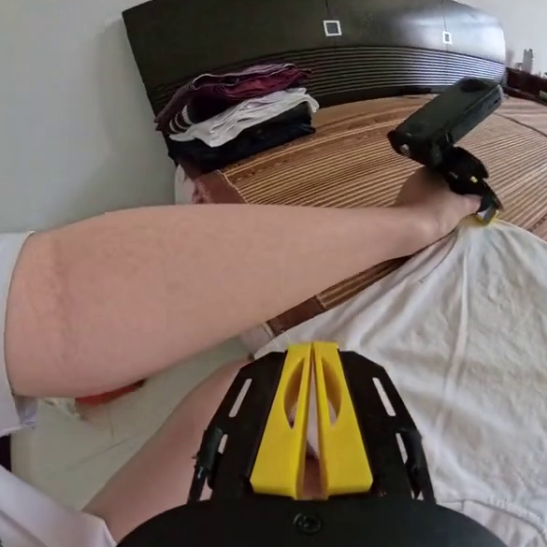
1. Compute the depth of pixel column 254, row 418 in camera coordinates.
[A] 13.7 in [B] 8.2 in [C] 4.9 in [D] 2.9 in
D
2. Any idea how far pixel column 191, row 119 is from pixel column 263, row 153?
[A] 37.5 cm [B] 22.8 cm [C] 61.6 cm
B
